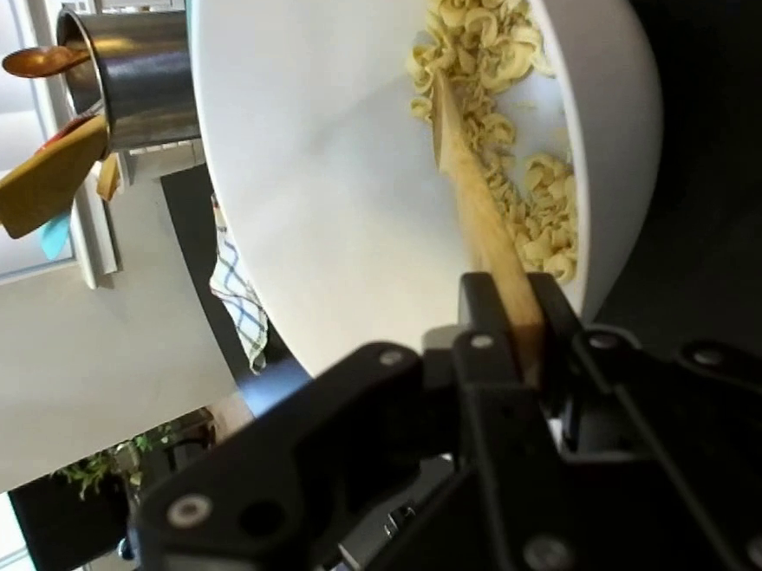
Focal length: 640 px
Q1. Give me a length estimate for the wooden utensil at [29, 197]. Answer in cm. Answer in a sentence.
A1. The longest side of the wooden utensil at [29, 197] is approximately 11.7 cm.

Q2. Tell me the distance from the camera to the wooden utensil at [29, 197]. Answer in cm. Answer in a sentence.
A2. Relative to the camera, the wooden utensil at [29, 197] sits at a depth of 54.1 cm.

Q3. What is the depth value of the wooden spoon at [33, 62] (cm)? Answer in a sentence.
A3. The depth of the wooden spoon at [33, 62] is 61.7 cm.

